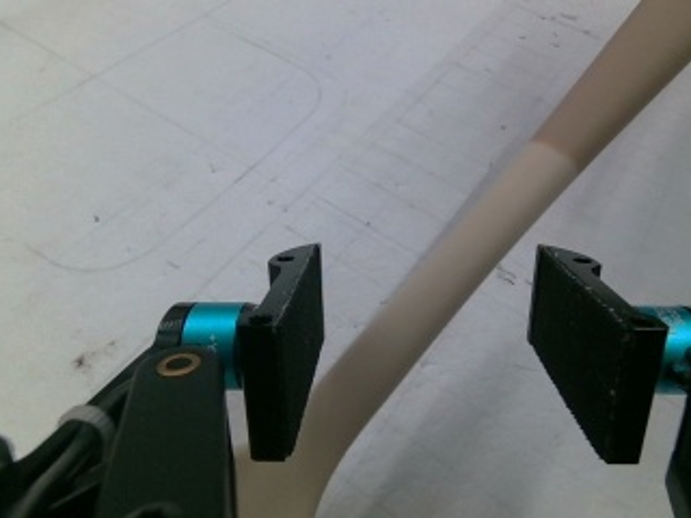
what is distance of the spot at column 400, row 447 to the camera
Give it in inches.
5.5

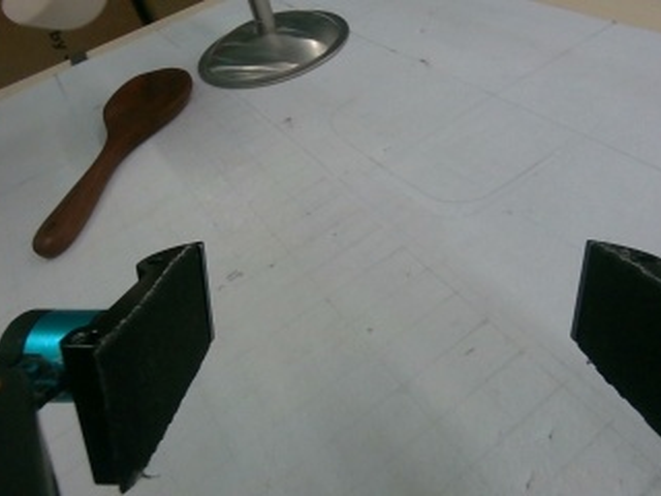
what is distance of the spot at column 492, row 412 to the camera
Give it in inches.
6.6

